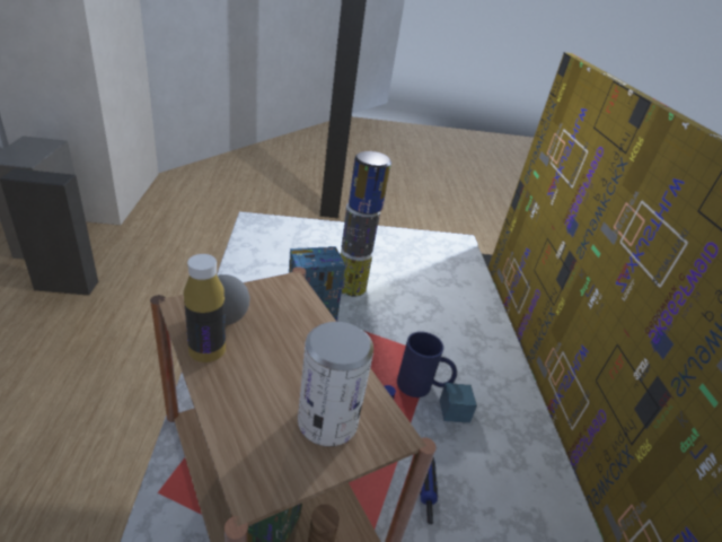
Find the depth of the can seen at x=359, y=233. Tell me briefly. Around 1033 mm.
How much distance separates the camera from the mug seen at x=422, y=367? Tell me briefly. 870 mm, roughly.
Find the distance between point x=54, y=358 and the mug seen at x=422, y=367. Tell me briefly. It's about 1774 mm.
Depth reading at the screwdriver seen at x=430, y=491? Tell me briefly. 735 mm or so.
If you stretched a string from the can seen at x=359, y=233 straight to the cube seen at x=457, y=402, how long would it be? Tell me briefly. Close to 394 mm.
In this picture, how far from the camera is the cube seen at x=457, y=402? Tell me briefly. Close to 857 mm.
What's the z-distance of point x=326, y=495 from the camera? Tell me briefly. The camera is 726 mm from point x=326, y=495.
